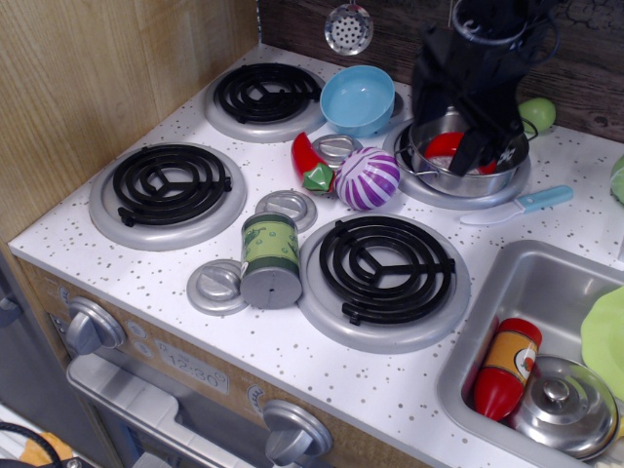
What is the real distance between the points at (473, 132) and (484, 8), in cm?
7.8
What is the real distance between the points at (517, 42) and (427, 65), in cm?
7.0
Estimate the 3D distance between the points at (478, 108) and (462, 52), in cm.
3.5
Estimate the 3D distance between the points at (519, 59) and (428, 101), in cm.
7.7
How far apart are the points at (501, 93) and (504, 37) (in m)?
0.047
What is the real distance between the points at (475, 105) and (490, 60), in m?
0.029
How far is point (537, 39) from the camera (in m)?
0.344
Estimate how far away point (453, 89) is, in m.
0.366
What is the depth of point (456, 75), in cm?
36.2
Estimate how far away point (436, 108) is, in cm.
42.9
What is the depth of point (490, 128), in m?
0.363
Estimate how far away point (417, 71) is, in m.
0.396
